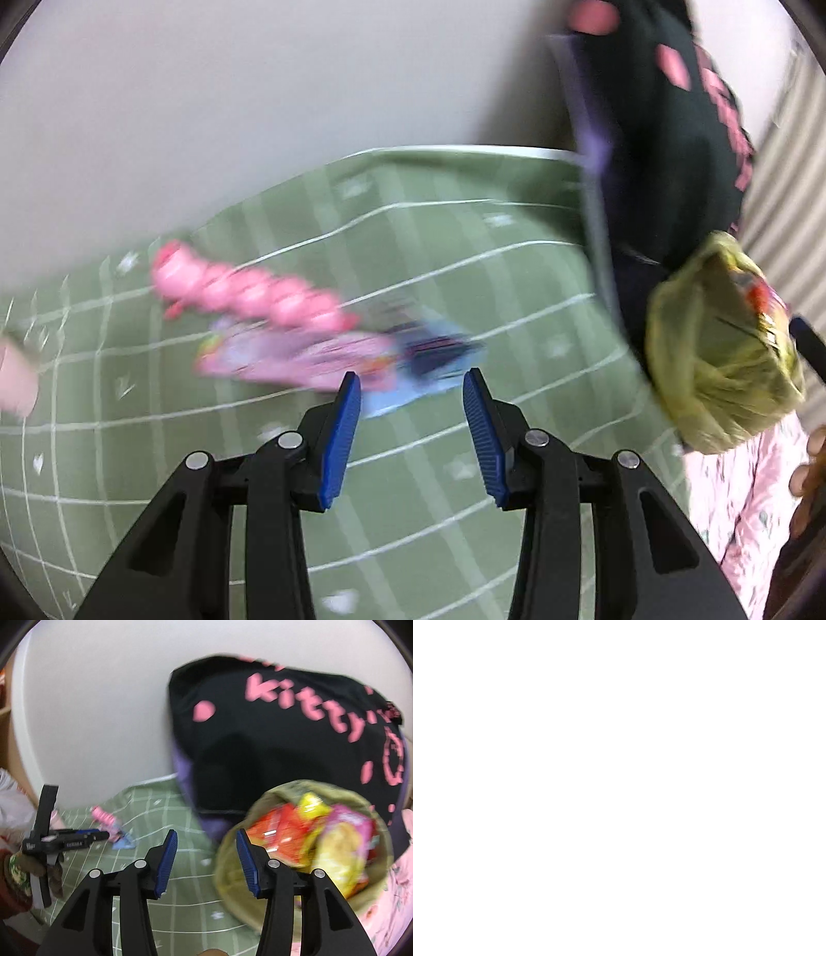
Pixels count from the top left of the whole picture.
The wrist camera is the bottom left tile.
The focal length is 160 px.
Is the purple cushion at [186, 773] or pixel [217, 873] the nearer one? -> pixel [217, 873]
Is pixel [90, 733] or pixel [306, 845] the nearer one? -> pixel [306, 845]
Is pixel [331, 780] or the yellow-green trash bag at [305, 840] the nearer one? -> yellow-green trash bag at [305, 840]
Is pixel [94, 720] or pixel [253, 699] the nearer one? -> pixel [253, 699]
